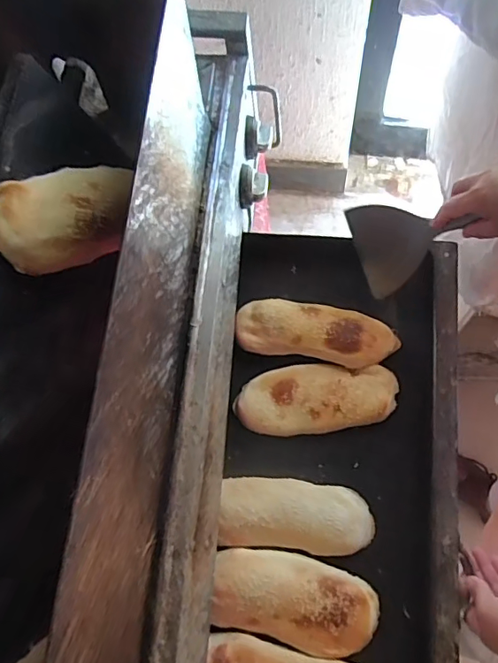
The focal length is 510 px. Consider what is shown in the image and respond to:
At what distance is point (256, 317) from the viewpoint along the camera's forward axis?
0.653 m

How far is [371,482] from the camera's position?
599 millimetres

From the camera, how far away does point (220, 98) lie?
2.169 ft

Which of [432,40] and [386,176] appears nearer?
[432,40]

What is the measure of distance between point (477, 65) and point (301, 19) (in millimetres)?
432

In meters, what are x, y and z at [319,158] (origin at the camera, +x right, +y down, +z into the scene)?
(0.185, -0.440, 1.279)

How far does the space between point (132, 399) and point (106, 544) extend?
0.101 meters

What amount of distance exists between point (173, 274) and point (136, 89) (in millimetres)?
252

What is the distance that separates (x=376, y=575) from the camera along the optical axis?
56.1 cm

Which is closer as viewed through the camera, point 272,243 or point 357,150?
point 272,243

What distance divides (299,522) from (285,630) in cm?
11.0

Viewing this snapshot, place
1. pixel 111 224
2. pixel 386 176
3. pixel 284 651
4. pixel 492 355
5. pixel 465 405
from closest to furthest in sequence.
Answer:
pixel 111 224 → pixel 284 651 → pixel 492 355 → pixel 465 405 → pixel 386 176

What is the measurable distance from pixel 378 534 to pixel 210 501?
0.657 ft

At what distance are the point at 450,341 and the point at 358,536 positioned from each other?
25.3cm

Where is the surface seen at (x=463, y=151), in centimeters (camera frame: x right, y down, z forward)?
(31.3, -26.2, 70.4)

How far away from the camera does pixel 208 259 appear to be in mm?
571

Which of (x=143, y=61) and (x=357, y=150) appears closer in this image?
(x=143, y=61)

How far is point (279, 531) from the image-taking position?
56.9cm

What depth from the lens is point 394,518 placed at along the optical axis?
57.7 centimetres

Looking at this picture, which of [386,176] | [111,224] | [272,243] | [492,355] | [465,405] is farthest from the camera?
[386,176]

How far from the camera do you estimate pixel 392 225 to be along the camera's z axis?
1.975 ft

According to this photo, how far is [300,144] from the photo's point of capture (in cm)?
123.1

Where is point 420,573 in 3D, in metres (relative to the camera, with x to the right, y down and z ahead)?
(0.195, 0.273, 0.554)
